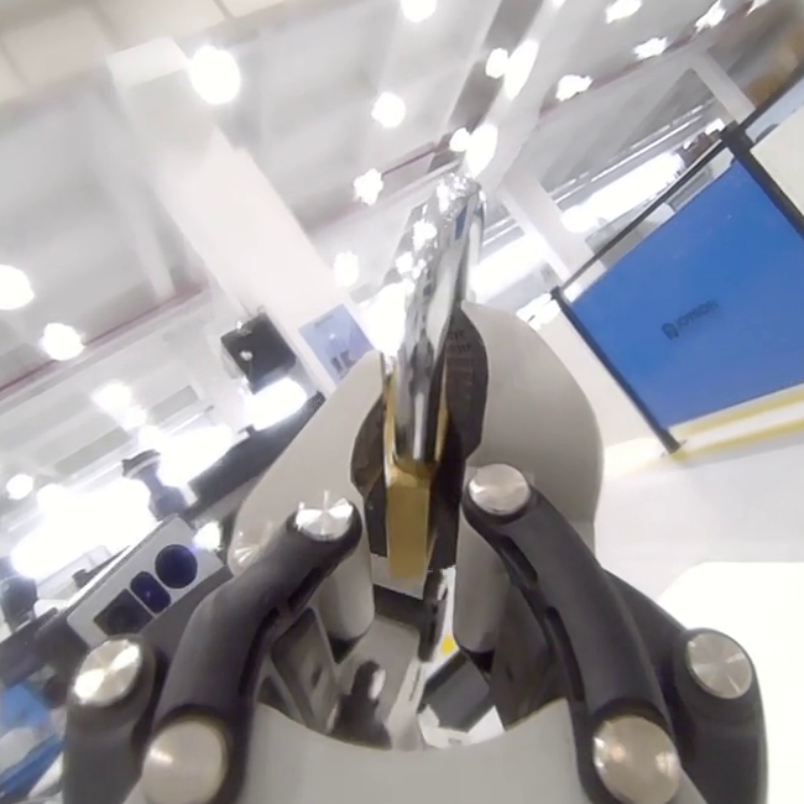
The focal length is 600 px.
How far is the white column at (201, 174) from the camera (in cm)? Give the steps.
Actual size ≈ 170.7 cm
Edge pixels: (117, 57), (314, 333)
Size in pixels = sqrt((314 - 117)^2 + (333 - 57)^2) = 339 px
Depth = focal length * actual size / size in pixels = 600 * 170.7 / 339 = 302.1 cm
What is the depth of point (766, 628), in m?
0.507
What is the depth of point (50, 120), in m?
3.490
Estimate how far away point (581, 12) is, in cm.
517.6
